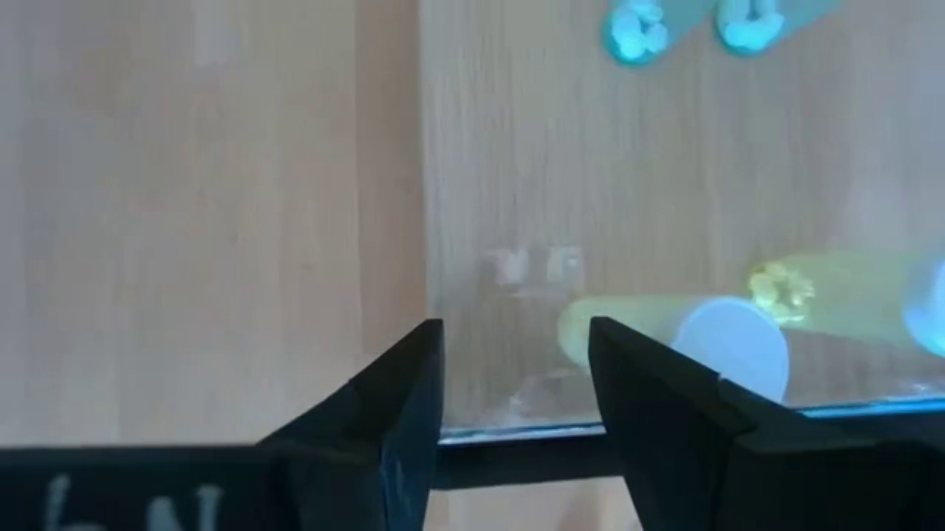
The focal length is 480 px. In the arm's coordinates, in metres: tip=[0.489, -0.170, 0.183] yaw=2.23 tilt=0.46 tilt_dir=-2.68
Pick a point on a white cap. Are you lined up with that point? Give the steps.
White cap: at (730, 337)
Where the gripper would land: (493, 333)
Gap right in the picture ≈ 0.040 m
Gap up in the picture ≈ 0.002 m
Picture right, in the arm's axes = (cos(yaw), sin(yaw)) = (cos(2.23), sin(2.23)) = (-0.612, 0.790)
Picture up, in the arm's axes = (-sin(yaw), cos(yaw)) = (-0.790, -0.612)
Move = gap right × picture right + gap up × picture up = 0.040 × (-0.612, 0.790) + 0.002 × (-0.790, -0.612) = (-0.026, 0.030) m
New position = tip + move = (0.489, -0.170) + (-0.026, 0.030) = (0.463, -0.140) m
Distance to move = √((-0.026)² + 0.030²) = 0.040 m
Lined up (within 0.02 m)? 0.040 ≥ 0.02, so no
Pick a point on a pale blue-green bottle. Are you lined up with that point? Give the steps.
Pale blue-green bottle: at (647, 22)
Where the gripper would land: (493, 333)
Gap right in the picture ≈ 0.047 m
Gap up in the picture ≈ 0.096 m
Picture right, in the arm's axes = (cos(yaw), sin(yaw)) = (cos(2.23), sin(2.23)) = (-0.612, 0.790)
Picture up, in the arm's axes = (-sin(yaw), cos(yaw)) = (-0.790, -0.612)
Move = gap right × picture right + gap up × picture up = 0.047 × (-0.612, 0.790) + 0.096 × (-0.790, -0.612) = (-0.105, -0.022) m
New position = tip + move = (0.489, -0.170) + (-0.105, -0.022) = (0.384, -0.192) m
Distance to move = √((-0.105)² + (-0.022)²) = 0.107 m
Lined up (within 0.02 m)? 0.107 ≥ 0.02, so no
